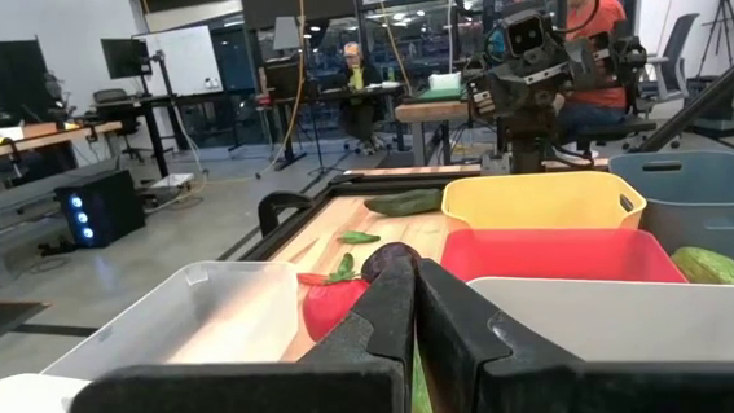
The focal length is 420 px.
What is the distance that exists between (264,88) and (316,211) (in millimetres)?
3884

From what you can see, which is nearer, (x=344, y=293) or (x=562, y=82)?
(x=344, y=293)

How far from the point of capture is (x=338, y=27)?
4275mm

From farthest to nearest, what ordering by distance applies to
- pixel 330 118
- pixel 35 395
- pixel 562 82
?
1. pixel 330 118
2. pixel 562 82
3. pixel 35 395

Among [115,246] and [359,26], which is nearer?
[115,246]

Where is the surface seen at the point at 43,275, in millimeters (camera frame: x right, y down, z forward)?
(-2271, 482, 2946)

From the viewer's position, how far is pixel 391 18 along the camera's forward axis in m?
4.33

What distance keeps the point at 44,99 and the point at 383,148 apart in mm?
2967

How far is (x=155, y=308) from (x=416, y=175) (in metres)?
0.57

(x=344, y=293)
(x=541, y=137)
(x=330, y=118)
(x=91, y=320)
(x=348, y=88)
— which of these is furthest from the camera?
(x=330, y=118)

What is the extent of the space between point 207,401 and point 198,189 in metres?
4.80

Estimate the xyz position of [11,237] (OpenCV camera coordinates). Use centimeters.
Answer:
(-257.4, 22.5, 303.9)

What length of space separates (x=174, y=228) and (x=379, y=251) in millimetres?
3505

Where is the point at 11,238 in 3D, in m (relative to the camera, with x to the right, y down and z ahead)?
(-2.575, 0.234, 3.039)

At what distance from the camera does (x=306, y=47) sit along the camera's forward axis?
13.984ft

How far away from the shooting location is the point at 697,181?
1.832 feet

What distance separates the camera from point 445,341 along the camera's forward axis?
0.07 meters

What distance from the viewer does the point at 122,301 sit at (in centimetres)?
245.0

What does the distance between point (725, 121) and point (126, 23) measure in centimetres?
579.9

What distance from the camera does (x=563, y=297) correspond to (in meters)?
0.29

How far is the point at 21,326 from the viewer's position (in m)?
2.29

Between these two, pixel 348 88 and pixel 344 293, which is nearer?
pixel 344 293

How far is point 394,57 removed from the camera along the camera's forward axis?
4364 mm
